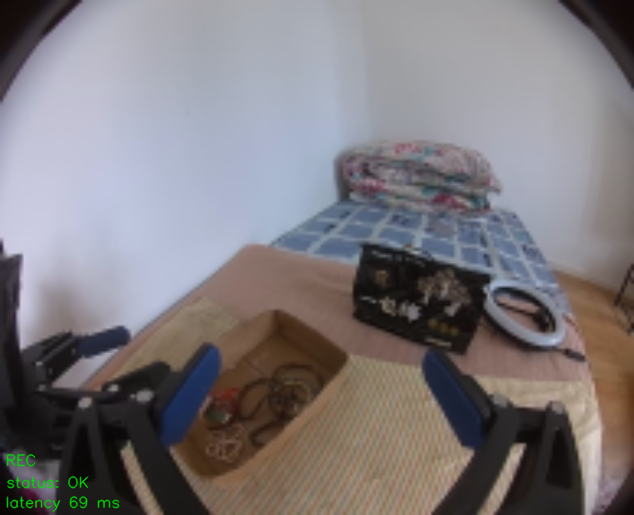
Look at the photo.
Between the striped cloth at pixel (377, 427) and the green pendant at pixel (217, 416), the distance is 22.4 centimeters.
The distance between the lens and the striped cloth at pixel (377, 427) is 27.8 centimeters.
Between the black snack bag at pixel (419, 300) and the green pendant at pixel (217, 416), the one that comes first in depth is the green pendant.
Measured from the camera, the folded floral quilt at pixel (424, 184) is 97.1 centimeters away.
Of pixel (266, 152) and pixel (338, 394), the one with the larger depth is pixel (266, 152).
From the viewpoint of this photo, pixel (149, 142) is 35.8 centimeters away.
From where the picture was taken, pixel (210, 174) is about 53.5 centimeters away.
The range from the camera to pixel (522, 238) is 81.7 centimeters.
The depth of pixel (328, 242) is 79.0 centimeters.
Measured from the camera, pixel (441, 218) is 96.1 centimeters away.
